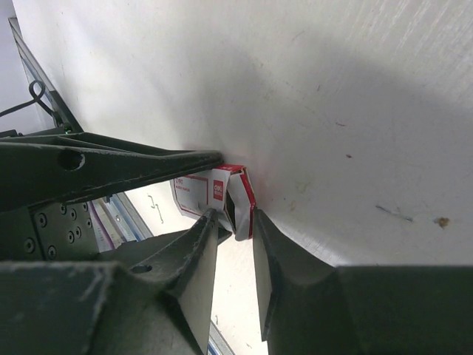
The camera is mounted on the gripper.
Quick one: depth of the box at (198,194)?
166 mm
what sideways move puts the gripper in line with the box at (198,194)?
21 mm left
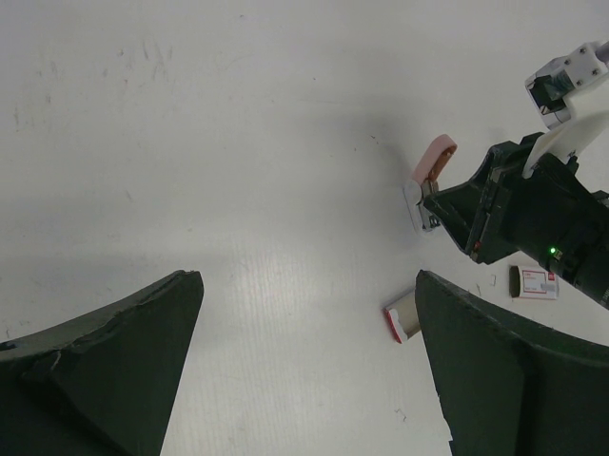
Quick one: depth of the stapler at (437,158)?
355 mm
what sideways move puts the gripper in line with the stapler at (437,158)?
123 mm right
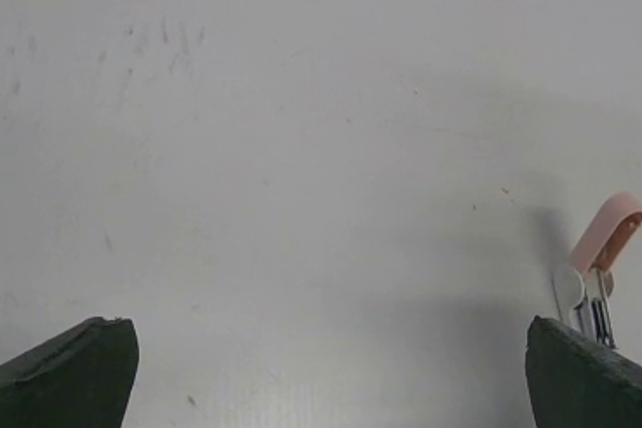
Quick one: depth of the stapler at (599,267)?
417 mm
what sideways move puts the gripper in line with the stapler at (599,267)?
166 mm right
